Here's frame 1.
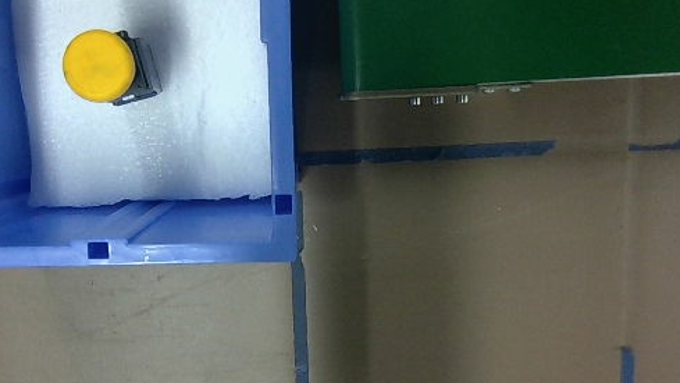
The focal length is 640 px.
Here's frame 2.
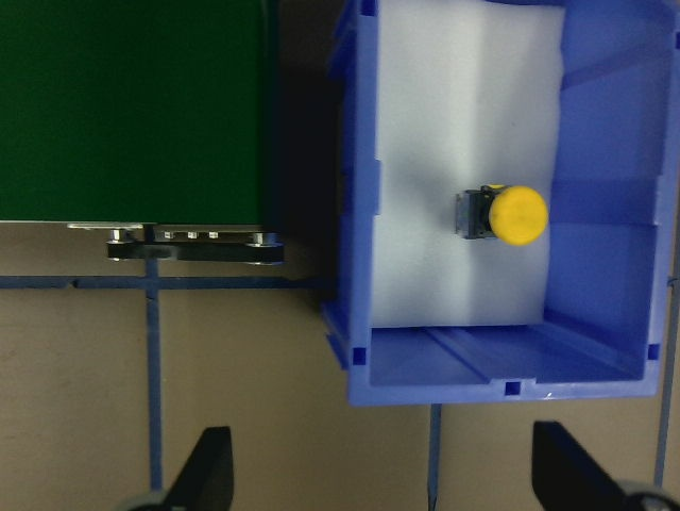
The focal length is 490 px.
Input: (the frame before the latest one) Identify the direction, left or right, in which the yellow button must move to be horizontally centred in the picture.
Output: right
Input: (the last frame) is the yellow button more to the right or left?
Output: right
